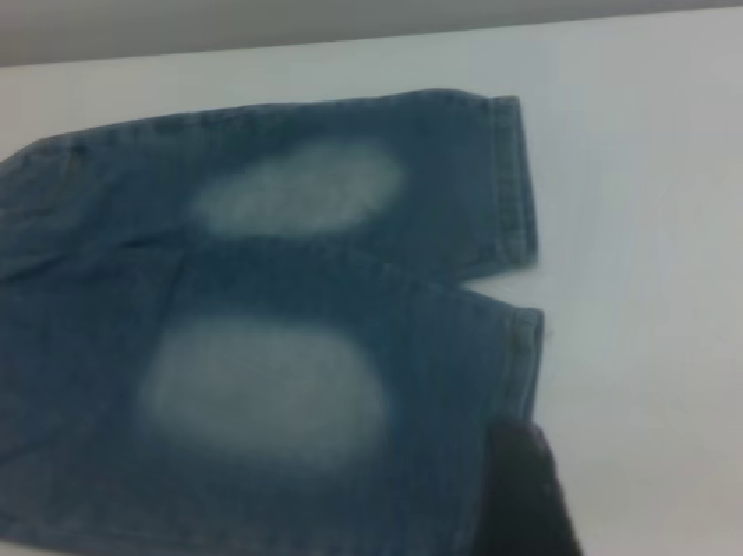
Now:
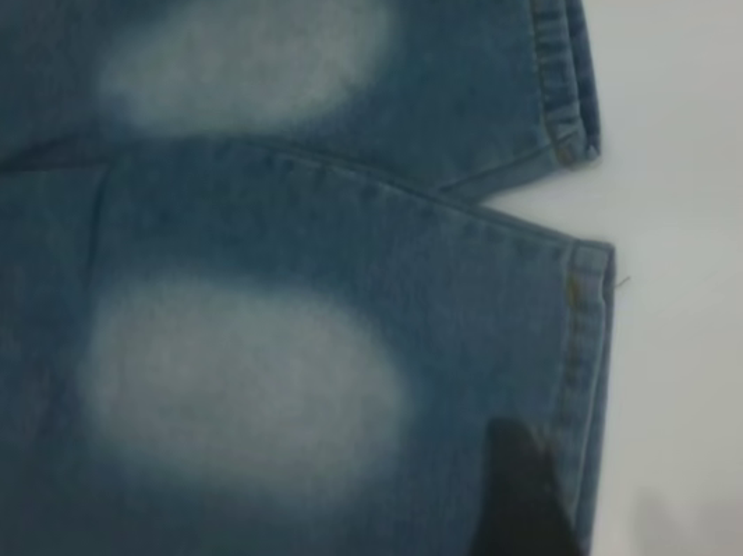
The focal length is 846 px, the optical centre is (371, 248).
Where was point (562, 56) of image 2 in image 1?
[515, 204]
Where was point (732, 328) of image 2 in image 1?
[622, 367]
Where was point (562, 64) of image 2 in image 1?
[515, 209]
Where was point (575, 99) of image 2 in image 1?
[522, 227]
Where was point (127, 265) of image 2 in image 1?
[192, 311]
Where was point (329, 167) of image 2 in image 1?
[348, 255]
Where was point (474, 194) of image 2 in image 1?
[450, 279]
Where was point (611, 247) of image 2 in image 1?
[541, 312]
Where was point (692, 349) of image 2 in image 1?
[594, 379]
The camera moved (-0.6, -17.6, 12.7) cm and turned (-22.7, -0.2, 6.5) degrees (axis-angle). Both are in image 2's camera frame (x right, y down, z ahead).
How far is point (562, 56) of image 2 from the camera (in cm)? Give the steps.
In image 1: (515, 204)
Lens distortion: small
Without the rotation = (515, 204) rotated by (22.7, 0.2, -6.5) degrees = (507, -177)
Shift in y = -177 - 56 = -233 px
Pixels from centre = -177 - 248 = -425 px
Depth = (focal length * move down - pixels from centre * move ahead) / shift = (846 * (-17.6) - (-425) * 12.7) / (-233) = (-14889.6 - (-5397.5)) / (-233) = -9492.1 / (-233) = 40.7 cm
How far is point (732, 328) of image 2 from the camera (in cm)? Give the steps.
In image 1: (622, 367)
Lens distortion: small
Without the rotation = (622, 367) rotated by (22.7, 0.2, -6.5) degrees = (626, -4)
Shift in y = -4 - 328 = -332 px
Pixels from centre = -4 - 248 = -252 px
Depth = (focal length * move down - pixels from centre * move ahead) / shift = (846 * (-17.6) - (-252) * 12.7) / (-332) = (-14889.6 - (-3200.4)) / (-332) = -11689.2 / (-332) = 35.2 cm
